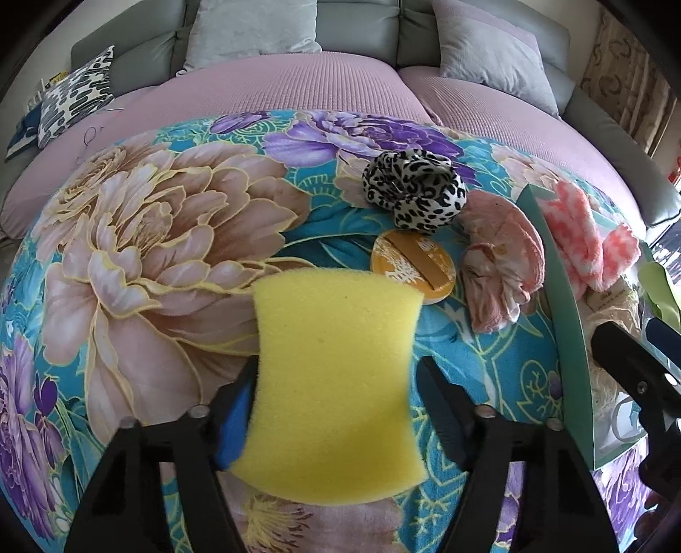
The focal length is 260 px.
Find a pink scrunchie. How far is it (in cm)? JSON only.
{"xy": [497, 272], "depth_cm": 12.3}
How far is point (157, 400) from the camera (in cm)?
11.2
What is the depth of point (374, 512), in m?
0.09
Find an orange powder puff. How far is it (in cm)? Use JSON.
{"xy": [412, 264], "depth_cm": 13.6}
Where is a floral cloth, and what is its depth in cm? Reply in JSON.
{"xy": [140, 255], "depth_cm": 14.8}
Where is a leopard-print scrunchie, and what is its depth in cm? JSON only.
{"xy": [412, 186], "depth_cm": 13.3}
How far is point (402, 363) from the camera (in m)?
0.10
